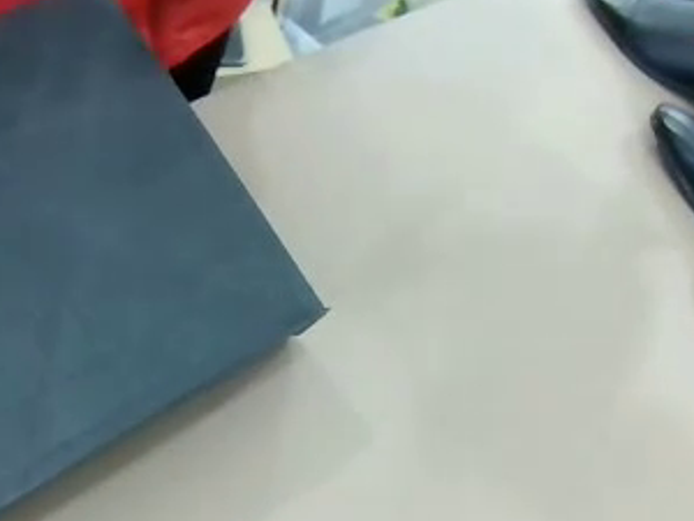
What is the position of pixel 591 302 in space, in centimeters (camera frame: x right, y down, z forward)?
(17.5, 2.6, 58.6)

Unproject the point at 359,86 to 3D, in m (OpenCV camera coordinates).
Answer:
(0.012, -0.136, 0.653)

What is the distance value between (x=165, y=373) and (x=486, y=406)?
0.211 metres

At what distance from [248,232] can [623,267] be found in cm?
30.4

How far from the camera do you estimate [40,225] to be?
16.37 inches

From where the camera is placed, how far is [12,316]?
0.393m

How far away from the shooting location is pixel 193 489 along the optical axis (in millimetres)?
445

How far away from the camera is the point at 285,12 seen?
1869 millimetres

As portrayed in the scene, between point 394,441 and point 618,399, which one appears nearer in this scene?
point 394,441

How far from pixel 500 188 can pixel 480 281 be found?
3.56 inches

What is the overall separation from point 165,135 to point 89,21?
88 millimetres

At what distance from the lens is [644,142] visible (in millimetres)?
702

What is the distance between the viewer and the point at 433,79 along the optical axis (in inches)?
26.67

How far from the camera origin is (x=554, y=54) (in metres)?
0.739

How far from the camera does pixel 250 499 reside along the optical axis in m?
0.450

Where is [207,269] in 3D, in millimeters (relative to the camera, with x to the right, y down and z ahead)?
(-74, 4, 442)

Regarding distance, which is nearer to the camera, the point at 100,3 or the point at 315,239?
the point at 100,3

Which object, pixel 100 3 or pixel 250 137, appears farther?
pixel 250 137

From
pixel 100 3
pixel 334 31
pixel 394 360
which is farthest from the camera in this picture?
pixel 334 31

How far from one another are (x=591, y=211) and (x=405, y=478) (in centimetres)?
27.7

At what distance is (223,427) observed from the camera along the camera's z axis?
18.52 inches

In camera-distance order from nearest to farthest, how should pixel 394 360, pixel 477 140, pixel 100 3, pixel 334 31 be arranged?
pixel 100 3 < pixel 394 360 < pixel 477 140 < pixel 334 31

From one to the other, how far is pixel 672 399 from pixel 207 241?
0.339 m
